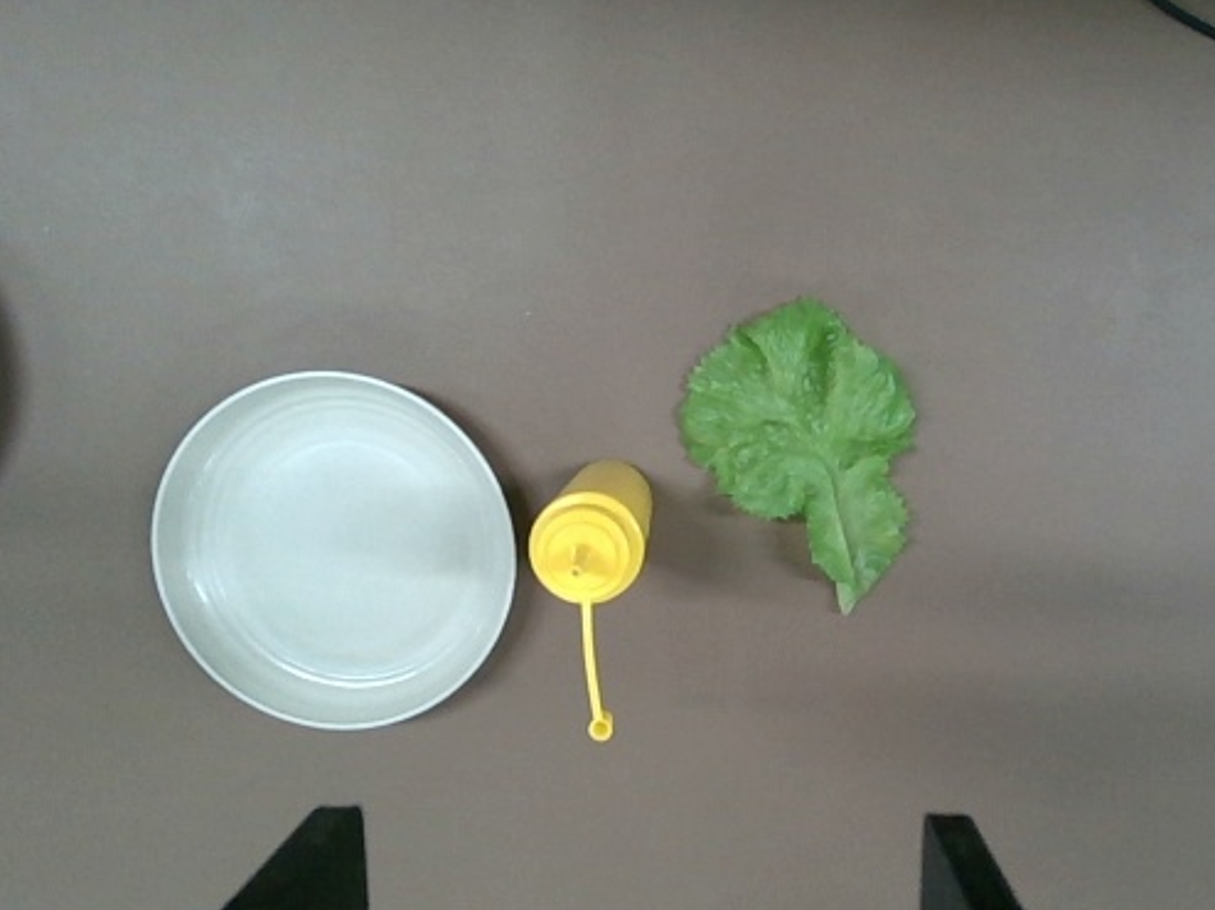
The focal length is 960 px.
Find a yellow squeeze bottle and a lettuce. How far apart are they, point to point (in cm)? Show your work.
Yellow squeeze bottle: at (591, 532), depth ≈ 38.2 cm
Lettuce: at (798, 416), depth ≈ 51.2 cm
Difference across the image ≈ 10.9 cm
Depth difference = 51.2 − 38.2 = 13.0 cm
Total distance = √(difference across the image² + depth difference²) = √(10.9² + 13.0²) = 17.0 cm
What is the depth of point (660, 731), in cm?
55.3
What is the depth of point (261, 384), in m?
0.499
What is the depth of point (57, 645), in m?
0.548
